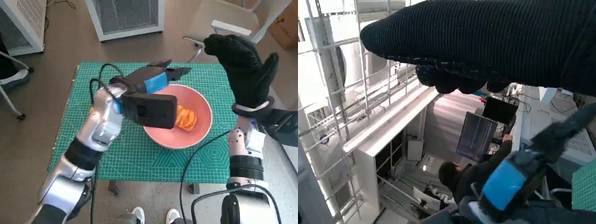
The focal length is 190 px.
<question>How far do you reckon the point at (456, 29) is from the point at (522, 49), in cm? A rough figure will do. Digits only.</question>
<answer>2</answer>
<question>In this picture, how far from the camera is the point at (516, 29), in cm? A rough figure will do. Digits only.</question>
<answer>6</answer>
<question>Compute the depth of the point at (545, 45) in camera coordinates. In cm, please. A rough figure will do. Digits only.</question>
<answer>6</answer>
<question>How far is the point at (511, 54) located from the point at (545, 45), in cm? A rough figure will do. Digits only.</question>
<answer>1</answer>
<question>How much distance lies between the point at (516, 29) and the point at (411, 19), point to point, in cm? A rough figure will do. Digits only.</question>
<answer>4</answer>
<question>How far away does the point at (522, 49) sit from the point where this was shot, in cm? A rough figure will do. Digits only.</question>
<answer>6</answer>
